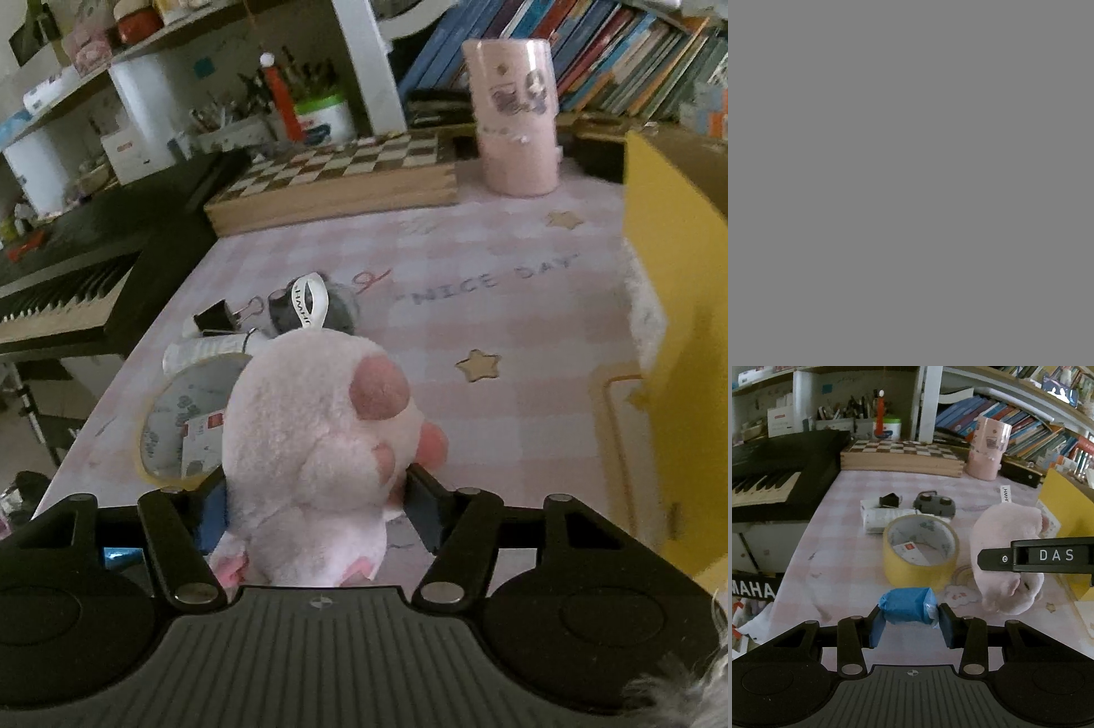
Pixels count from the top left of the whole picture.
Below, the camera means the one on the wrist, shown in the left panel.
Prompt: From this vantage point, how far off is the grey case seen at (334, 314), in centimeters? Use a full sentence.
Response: From where the picture was taken, the grey case seen at (334, 314) is about 25 centimeters away.

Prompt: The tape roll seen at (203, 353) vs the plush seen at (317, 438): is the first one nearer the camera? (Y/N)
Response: N

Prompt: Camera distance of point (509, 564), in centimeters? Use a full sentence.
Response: The distance between the lens and point (509, 564) is 15 centimeters.

